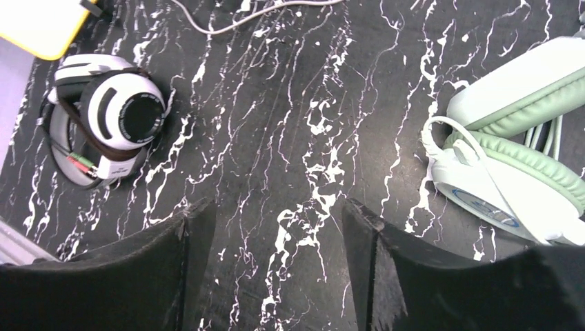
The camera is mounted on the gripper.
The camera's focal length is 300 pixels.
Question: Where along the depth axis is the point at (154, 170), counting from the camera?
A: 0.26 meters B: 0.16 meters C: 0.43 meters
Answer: C

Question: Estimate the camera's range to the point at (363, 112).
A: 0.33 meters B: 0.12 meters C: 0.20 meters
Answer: A

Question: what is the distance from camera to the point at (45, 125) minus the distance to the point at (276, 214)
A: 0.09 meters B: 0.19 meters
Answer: A

